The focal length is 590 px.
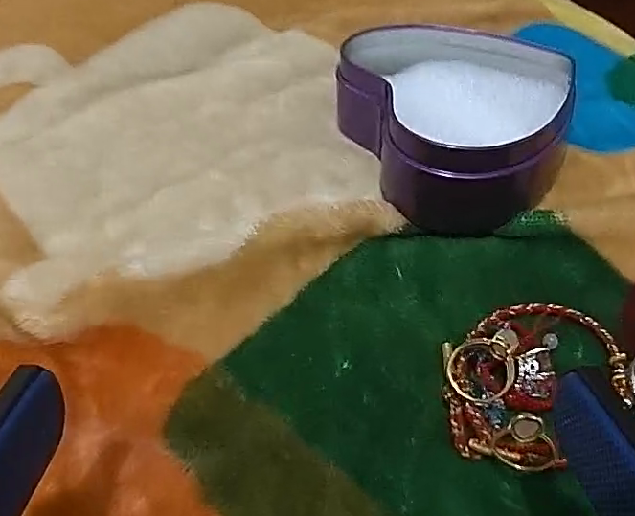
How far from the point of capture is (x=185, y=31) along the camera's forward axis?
0.907 feet

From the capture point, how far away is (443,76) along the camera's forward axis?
240 mm

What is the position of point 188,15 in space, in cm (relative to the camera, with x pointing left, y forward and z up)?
(6.7, 28.1, 12.4)

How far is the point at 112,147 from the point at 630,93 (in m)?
0.251

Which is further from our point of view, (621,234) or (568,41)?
(568,41)

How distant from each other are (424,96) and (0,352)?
0.185 meters

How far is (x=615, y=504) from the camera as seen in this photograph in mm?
86

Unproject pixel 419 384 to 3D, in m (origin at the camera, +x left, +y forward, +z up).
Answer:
(-0.030, 0.167, -0.037)

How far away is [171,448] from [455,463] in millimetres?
75

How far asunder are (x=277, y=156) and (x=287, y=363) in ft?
0.304

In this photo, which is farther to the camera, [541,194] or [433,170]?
[541,194]

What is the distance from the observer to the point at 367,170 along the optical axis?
0.226m

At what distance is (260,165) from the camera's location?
0.227 m

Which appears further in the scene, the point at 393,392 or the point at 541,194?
the point at 541,194

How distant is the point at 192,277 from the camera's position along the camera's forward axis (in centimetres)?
18.5

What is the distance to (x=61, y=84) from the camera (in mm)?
253

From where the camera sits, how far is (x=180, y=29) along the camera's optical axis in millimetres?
276

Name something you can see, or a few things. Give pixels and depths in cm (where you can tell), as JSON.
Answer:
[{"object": "open purple heart-shaped tin", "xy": [458, 122]}, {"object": "colourful fleece blanket", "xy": [116, 163], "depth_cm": 22.9}]
